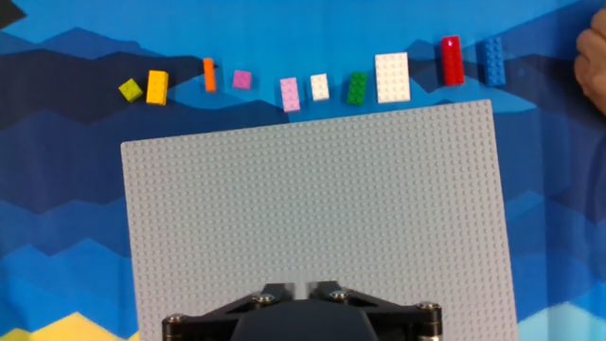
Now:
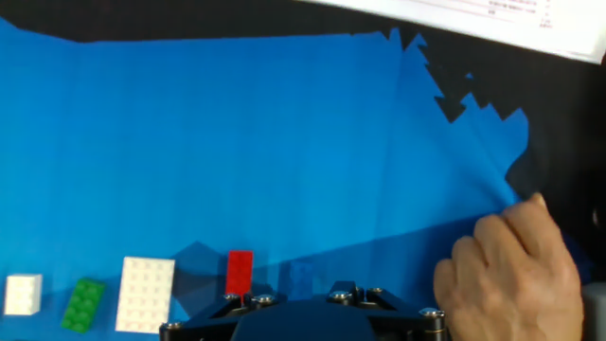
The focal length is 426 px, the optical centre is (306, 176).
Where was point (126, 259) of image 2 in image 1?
[376, 56]
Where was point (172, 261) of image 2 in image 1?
[406, 53]
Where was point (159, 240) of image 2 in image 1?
[394, 41]
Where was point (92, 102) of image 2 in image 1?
out of view
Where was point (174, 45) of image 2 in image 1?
out of view
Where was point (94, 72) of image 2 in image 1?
out of view
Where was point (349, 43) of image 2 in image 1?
out of view
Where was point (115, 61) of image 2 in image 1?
out of view
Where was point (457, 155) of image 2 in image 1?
out of view
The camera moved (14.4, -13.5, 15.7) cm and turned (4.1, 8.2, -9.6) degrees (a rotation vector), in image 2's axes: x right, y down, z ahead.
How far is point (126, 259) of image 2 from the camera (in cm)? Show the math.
Same point in image 1: (376, 56)
Lens distortion: small
Without the rotation = (376, 56) rotated by (-4.1, -8.2, 9.6) degrees = (330, 98)
Disparity in x = 330 - 126 = 204 px
Pixels from centre = 330 - 306 = 24 px
Depth = (focal length · move right - pixels from centre · move ahead) / disparity = (426 · 14.4 - 24 · 15.7) / 204 = (6134.4 - 376.8) / 204 = 5757.6 / 204 = 28.2 cm
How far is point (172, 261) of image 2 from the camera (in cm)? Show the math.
Same point in image 1: (406, 53)
Lens distortion: small
Without the rotation = (406, 53) rotated by (-4.1, -8.2, 9.6) degrees = (358, 101)
Disparity in x = 358 - 172 = 186 px
Pixels from centre = 358 - 306 = 52 px
Depth = (focal length · move right - pixels from centre · move ahead) / disparity = (426 · 14.4 - 52 · 15.7) / 186 = (6134.4 - 816.4) / 186 = 5318 / 186 = 28.6 cm
